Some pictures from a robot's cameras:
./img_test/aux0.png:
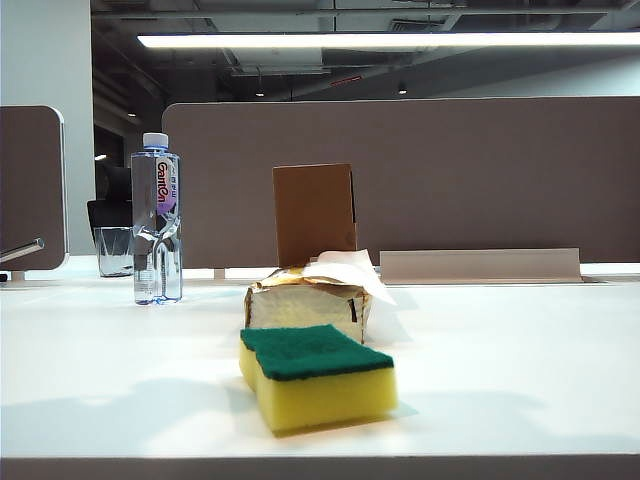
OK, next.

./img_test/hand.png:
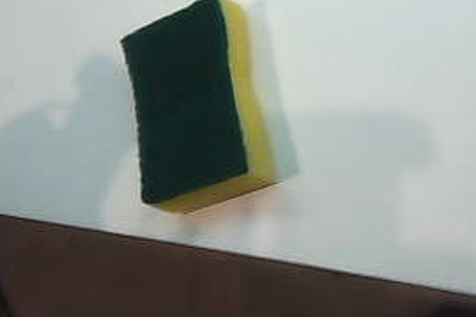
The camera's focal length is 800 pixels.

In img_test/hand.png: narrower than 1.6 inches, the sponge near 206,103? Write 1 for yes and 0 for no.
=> 0
